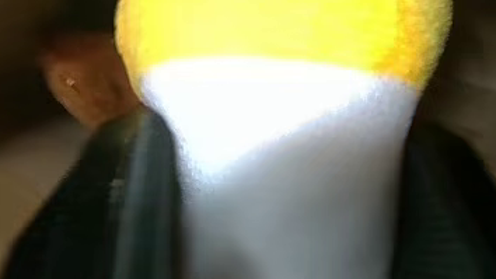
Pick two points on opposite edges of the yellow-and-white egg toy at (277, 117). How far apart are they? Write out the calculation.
Actual size ~ 3.9 cm
Edge pixels: (138, 91), (402, 141)
Size in the image = sqrt((402 - 138)**2 + (141 - 91)**2) = 269 px
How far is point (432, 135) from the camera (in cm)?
7.9
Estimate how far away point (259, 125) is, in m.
0.07
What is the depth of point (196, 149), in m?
0.08
